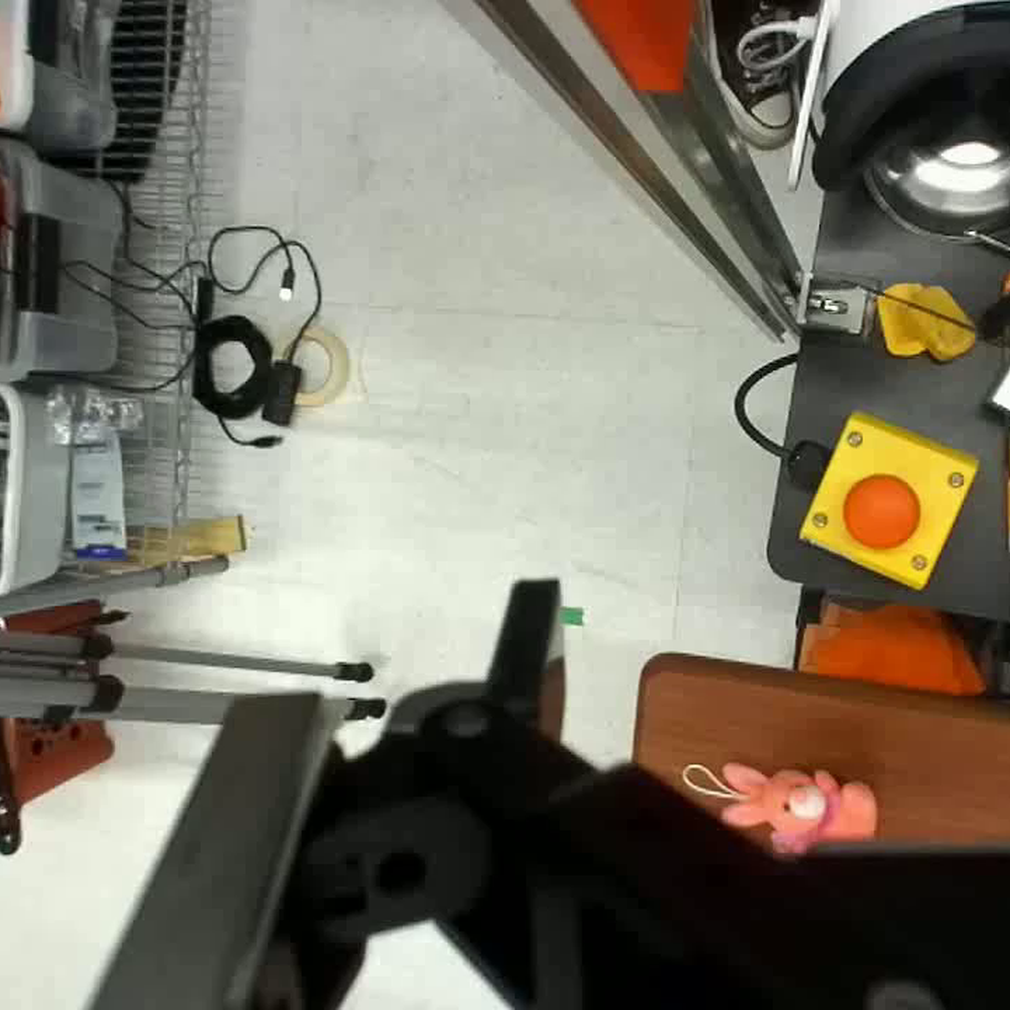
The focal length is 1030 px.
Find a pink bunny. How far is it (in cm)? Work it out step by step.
Position in the image: (812, 808)
Edge pixels: (729, 806), (877, 818)
Apparent size = √((877 − 729)² + (818 − 806)²) = 148 px
Physical size ≈ 8.6 cm
Distance from the camera = focal length × physical size ÷ apparent size = 1030 × 8.6 ÷ 148 = 59.9 cm
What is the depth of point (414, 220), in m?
1.442
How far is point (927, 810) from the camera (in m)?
0.568
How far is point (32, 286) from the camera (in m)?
1.241
